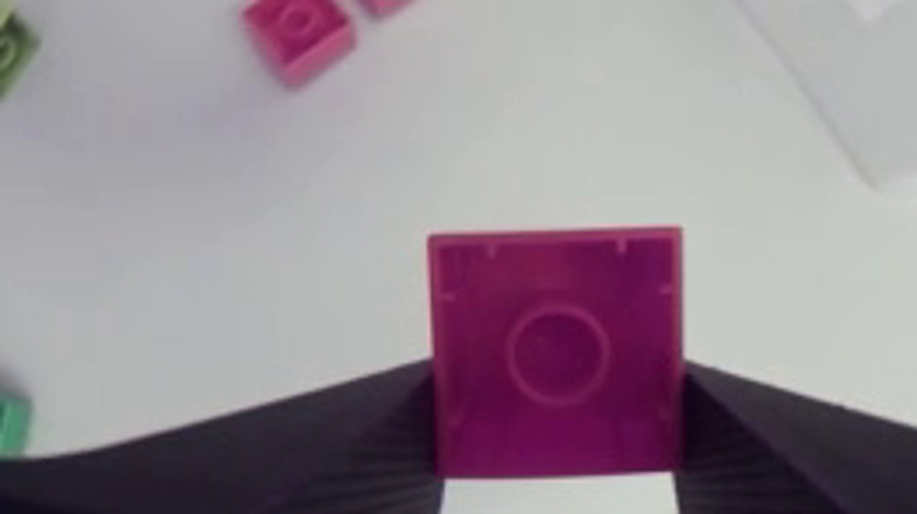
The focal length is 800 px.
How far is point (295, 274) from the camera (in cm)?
26.9
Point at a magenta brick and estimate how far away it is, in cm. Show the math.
Location: (558, 368)
Edges: (436, 358), (681, 349)
Size in the image = √((681 − 436)² + (358 − 349)²) = 245 px
Real size ≈ 3.1 cm
Distance = focal length × real size ÷ size in the image = 800 × 3.1 ÷ 245 = 10.1 cm
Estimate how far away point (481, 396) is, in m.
0.097
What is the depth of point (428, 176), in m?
0.289
